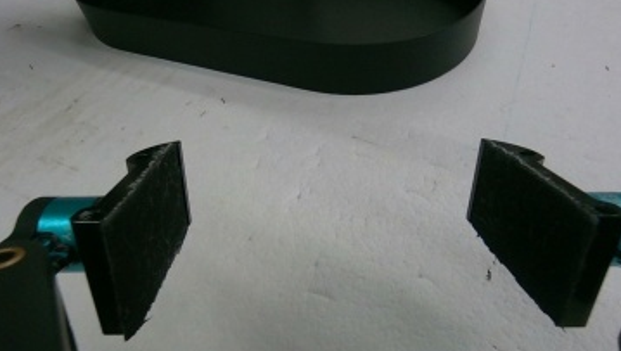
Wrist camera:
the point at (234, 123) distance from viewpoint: 19.6 cm.
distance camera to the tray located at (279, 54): 20.0 cm.
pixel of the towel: Not in frame.
